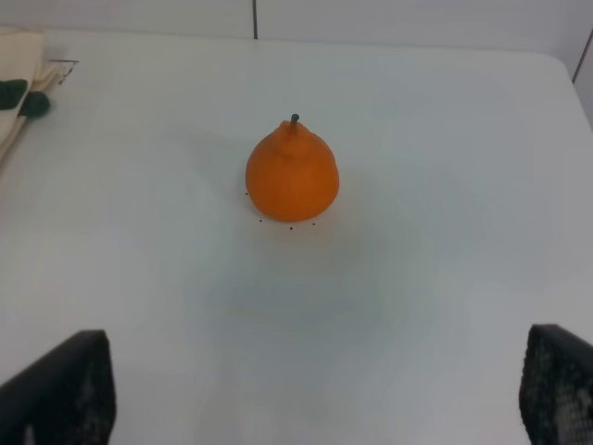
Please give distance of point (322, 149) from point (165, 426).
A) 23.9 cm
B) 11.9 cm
A)

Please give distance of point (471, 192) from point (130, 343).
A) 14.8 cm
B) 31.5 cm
B)

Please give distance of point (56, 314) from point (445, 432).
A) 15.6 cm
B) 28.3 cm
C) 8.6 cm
B)

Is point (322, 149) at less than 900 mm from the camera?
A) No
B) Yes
B)

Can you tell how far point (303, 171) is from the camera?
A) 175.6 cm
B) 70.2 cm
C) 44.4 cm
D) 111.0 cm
C)

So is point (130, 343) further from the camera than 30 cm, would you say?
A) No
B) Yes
B)

